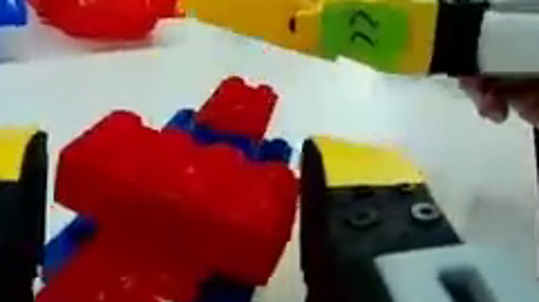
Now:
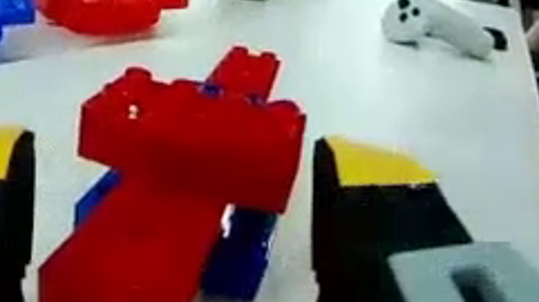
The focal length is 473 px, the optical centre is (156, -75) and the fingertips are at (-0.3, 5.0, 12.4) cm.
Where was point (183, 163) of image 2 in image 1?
[167, 219]
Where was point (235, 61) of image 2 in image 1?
[230, 93]
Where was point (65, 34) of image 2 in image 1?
[59, 37]
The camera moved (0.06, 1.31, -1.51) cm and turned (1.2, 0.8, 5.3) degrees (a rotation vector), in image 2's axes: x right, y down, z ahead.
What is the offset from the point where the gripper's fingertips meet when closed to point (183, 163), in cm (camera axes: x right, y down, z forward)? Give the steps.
Match in image 1: (167, 219)
Lens distortion: too large to triangulate
Depth by eye ≈ 11.4 cm
Right of the camera ≈ 0.7 cm
Down from the camera ≈ 6.3 cm
From the fingertips = (right, down, depth) - fingertips = (0.7, 6.3, 11.4) - (-0.3, 5.0, 12.4) = (1.0, 1.3, -1.0) cm
Would closing now pinch that exact spot? maybe
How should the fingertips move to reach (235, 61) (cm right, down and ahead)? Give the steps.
Match in image 1: (230, 93)
Lens distortion: too large to triangulate
Depth by eye ≈ 20.7 cm
Right of the camera ≈ 3.6 cm
Down from the camera ≈ 6.2 cm
From the fingertips = (right, down, depth) - fingertips = (3.6, 6.2, 20.7) - (-0.3, 5.0, 12.4) = (3.9, 1.2, 8.3) cm
Would closing now pinch that exact spot? no
